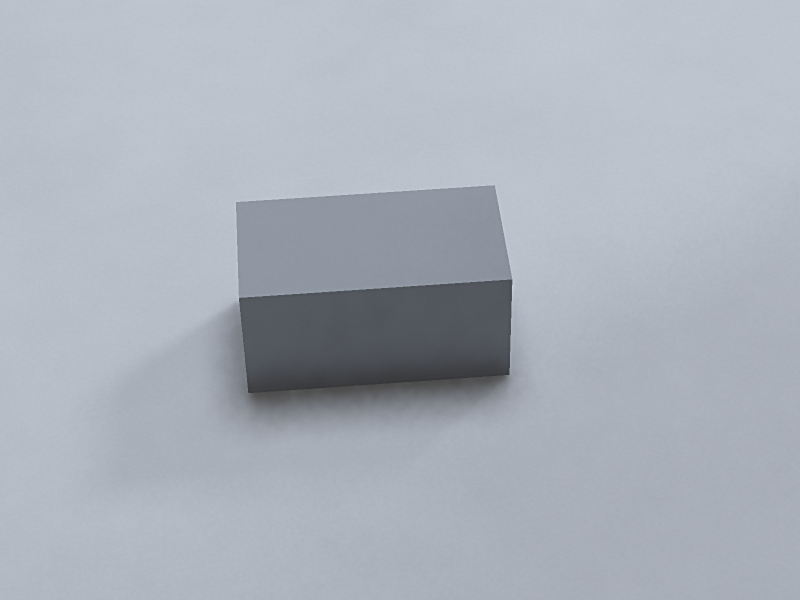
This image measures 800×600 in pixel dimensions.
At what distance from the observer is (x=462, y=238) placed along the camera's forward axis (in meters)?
0.430

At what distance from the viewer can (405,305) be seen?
422 mm

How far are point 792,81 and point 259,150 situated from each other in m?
0.145

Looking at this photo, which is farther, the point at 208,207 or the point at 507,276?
the point at 208,207

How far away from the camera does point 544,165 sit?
495 mm

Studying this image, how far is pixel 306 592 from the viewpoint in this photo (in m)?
0.394

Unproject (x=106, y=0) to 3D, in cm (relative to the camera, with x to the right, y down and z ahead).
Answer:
(-8.4, -8.6, 55.4)

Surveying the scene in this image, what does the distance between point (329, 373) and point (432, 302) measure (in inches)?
1.20

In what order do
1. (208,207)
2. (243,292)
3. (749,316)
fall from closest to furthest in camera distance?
(243,292) < (749,316) < (208,207)

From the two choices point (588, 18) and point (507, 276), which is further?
point (588, 18)

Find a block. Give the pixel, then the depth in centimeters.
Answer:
(373, 288), 41.8 centimeters

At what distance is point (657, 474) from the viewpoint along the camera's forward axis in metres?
0.416

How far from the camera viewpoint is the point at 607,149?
0.499 m

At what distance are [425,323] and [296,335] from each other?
0.029 m

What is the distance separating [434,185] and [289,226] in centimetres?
6.6

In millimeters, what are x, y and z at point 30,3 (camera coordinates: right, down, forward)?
(-106, -85, 553)

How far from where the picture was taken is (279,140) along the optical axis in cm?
50.4

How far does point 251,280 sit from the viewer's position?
42.1 centimetres
